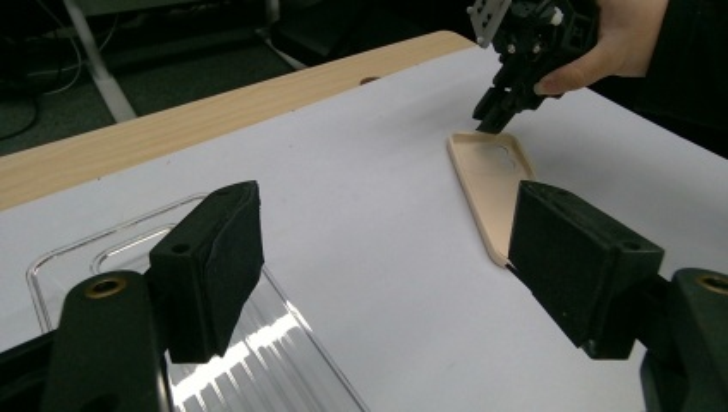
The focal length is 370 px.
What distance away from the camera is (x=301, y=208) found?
1.081 feet

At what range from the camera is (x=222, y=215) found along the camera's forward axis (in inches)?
3.31

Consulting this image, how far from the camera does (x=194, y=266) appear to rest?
2.72 inches

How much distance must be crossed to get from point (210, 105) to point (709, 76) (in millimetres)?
467

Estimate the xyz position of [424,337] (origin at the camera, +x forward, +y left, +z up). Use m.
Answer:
(0.265, -0.044, -0.094)

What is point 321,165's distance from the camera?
0.367m

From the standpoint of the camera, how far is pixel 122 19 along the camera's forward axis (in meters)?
1.639

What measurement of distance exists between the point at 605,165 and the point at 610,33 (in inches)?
7.14

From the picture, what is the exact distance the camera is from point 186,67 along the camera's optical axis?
1.571m

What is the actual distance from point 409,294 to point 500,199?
14.6 centimetres

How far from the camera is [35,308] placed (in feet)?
0.807

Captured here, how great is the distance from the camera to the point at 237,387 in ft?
0.749

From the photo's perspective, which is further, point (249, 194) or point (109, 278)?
point (249, 194)

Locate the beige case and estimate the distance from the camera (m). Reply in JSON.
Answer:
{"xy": [490, 184], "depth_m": 0.378}

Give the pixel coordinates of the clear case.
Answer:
(284,361)

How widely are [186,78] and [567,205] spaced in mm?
1715

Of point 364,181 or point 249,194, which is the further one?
point 364,181

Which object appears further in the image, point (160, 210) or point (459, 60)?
point (459, 60)

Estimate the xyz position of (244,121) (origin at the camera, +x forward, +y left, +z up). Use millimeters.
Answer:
(429, 136, 98)
